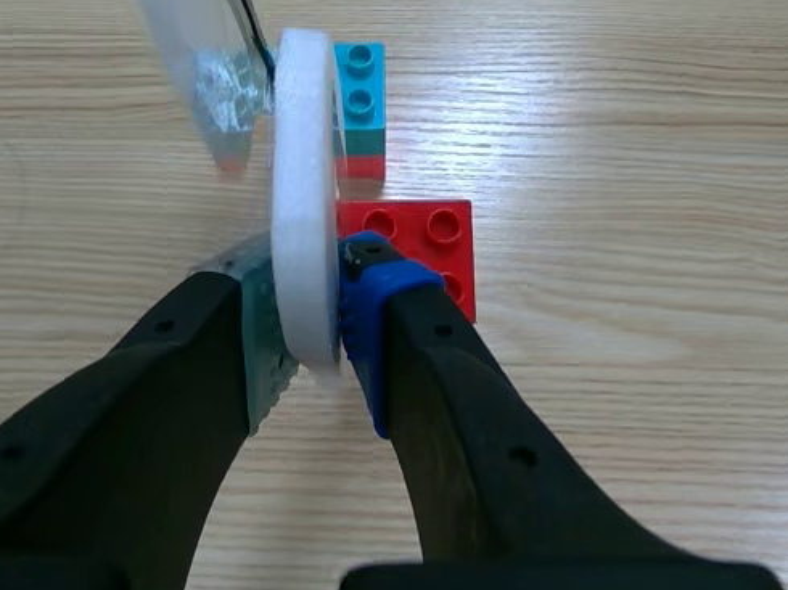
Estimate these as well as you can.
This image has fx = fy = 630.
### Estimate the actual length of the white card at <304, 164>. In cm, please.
about 5.5 cm

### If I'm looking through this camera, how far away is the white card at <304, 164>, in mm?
about 95 mm

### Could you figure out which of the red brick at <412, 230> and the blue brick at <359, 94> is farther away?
the blue brick

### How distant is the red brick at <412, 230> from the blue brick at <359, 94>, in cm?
about 6.3 cm

